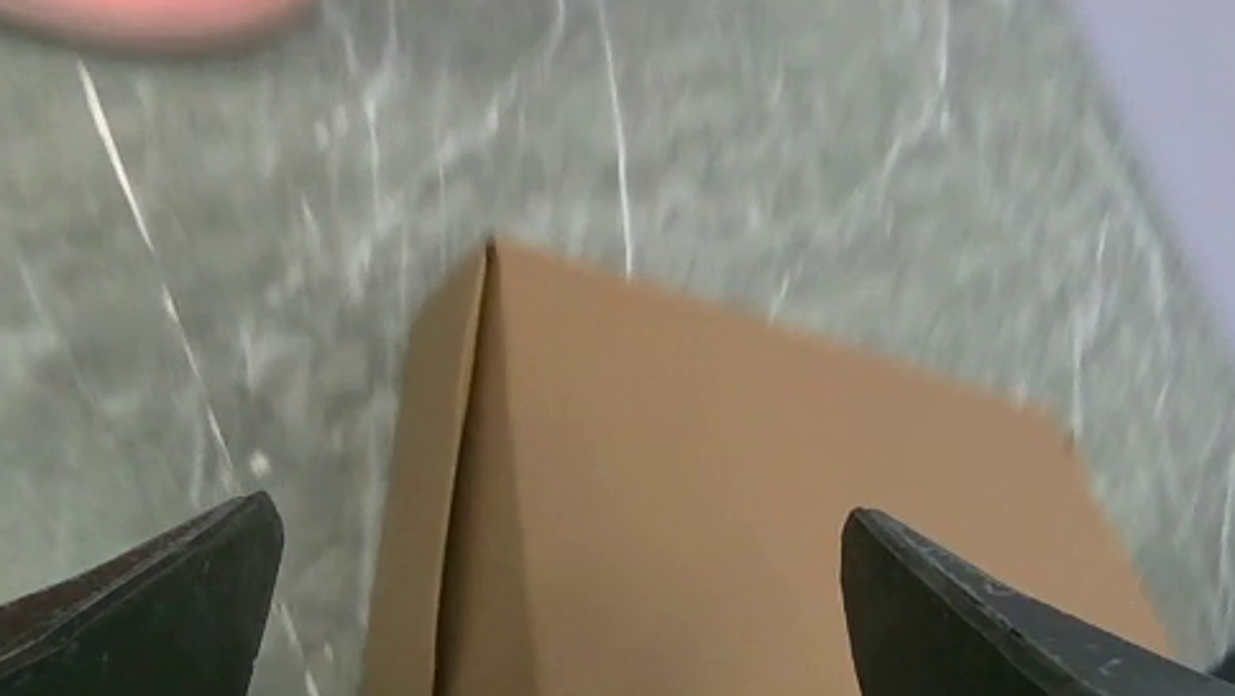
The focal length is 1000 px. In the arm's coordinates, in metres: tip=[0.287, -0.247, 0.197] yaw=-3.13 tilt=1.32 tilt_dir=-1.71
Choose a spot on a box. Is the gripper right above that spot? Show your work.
Box: at (753, 553)
Going straight down, the gripper lands at: (267, 667)
Error right in the image ≈ 0.112 m
Error up in the image ≈ 0.031 m
Image right, in the arm's axes = (cos(yaw), sin(yaw)) = (cos(-3.13), sin(-3.13)) = (-1.000, -0.012)
Image up, in the arm's axes = (-sin(yaw), cos(yaw)) = (0.012, -1.000)
Move = error right · image right + error up · image up = 0.112 · (-1.000, -0.012) + 0.031 · (0.012, -1.000) = (-0.112, -0.032) m
Goal = tip + move = (0.287, -0.247) + (-0.112, -0.032) = (0.175, -0.279) m
Length of the move = √((-0.112)² + (-0.032)²) = 0.116 m
Lined up (within 0.02 m)? 0.116 ≥ 0.02, so no
